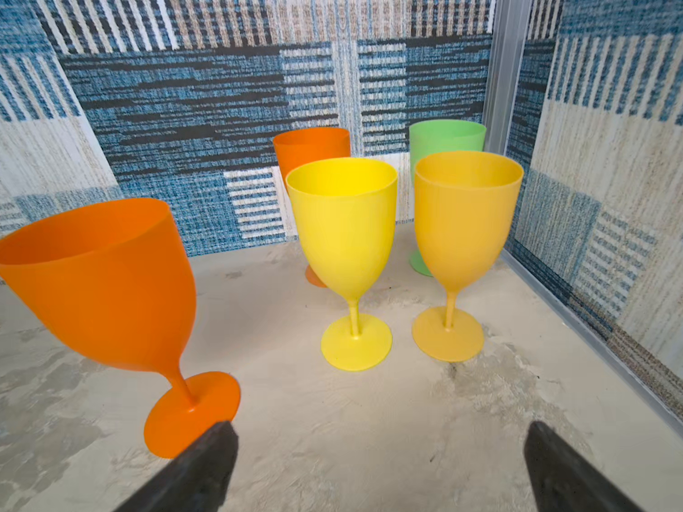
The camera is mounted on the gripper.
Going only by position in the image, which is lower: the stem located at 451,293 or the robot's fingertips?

the robot's fingertips

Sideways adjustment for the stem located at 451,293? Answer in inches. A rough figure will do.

right: 3

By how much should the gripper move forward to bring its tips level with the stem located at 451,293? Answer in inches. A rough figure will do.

7

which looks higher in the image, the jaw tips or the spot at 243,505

the jaw tips

